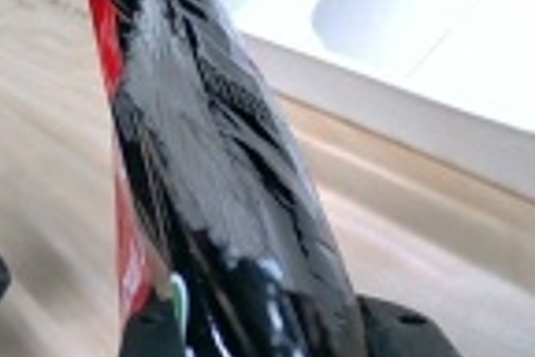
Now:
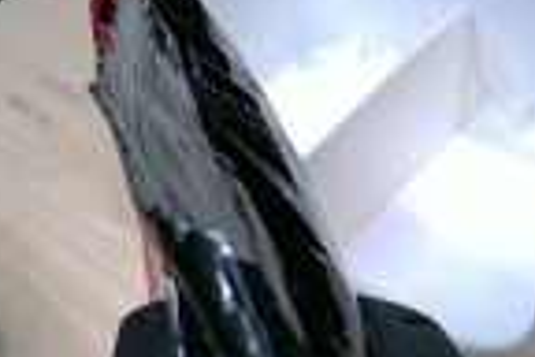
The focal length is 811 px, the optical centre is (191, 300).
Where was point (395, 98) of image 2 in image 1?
out of view
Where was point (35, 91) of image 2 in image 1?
out of view
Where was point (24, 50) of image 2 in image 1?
out of view
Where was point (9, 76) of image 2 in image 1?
out of view
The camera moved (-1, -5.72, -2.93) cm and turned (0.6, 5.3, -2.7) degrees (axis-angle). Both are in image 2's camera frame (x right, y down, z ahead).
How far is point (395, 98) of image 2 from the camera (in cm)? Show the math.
Same point in image 1: out of view, so can't triangulate
Depth ≈ 34.7 cm
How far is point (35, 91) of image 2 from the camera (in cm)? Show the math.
Same point in image 1: out of view, so can't triangulate
Depth ≈ 53.2 cm
